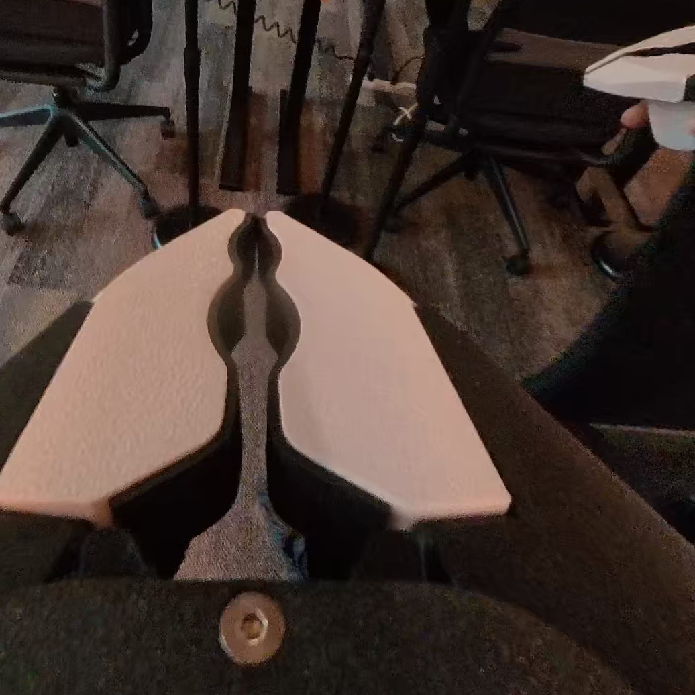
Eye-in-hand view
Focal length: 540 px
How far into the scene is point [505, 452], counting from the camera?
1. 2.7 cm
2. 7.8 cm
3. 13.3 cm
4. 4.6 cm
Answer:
2
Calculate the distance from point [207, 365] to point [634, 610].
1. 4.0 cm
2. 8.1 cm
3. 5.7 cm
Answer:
3
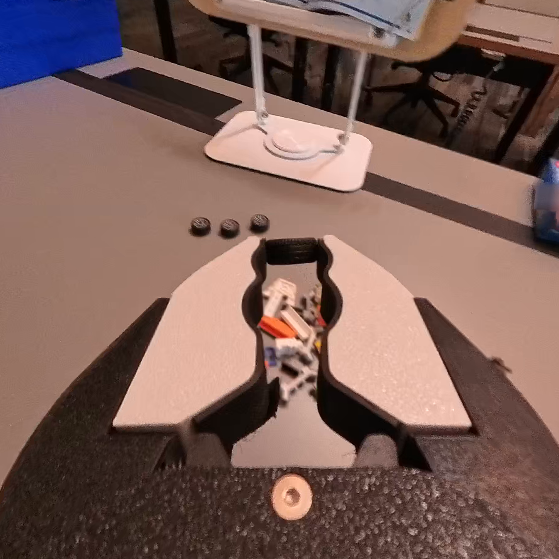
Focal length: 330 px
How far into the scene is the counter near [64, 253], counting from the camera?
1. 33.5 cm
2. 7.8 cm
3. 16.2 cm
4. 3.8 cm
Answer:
1
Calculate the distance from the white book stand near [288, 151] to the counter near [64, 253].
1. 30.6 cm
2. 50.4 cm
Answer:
1
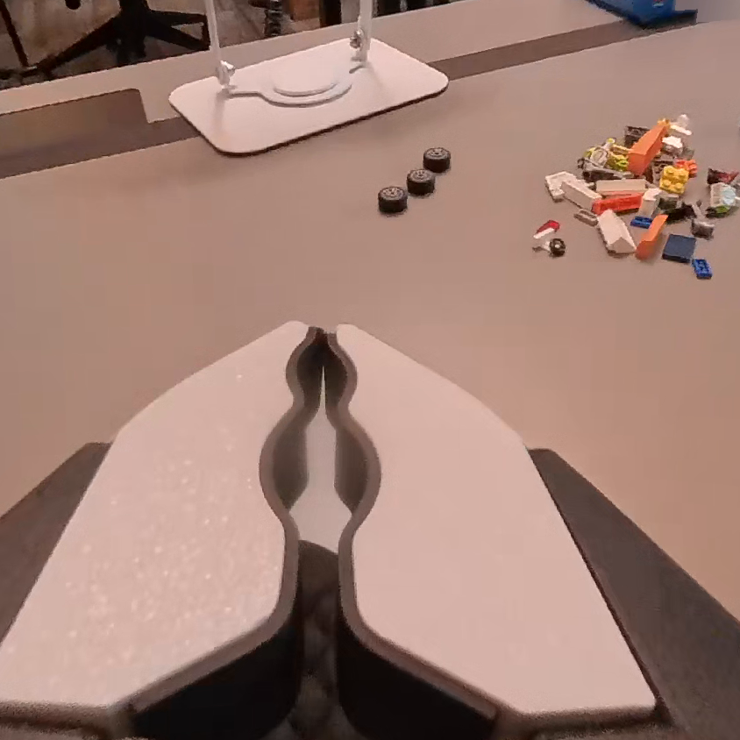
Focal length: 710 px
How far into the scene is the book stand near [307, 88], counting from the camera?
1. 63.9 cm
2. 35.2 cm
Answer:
1
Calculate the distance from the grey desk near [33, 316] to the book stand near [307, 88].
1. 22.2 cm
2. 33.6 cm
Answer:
2
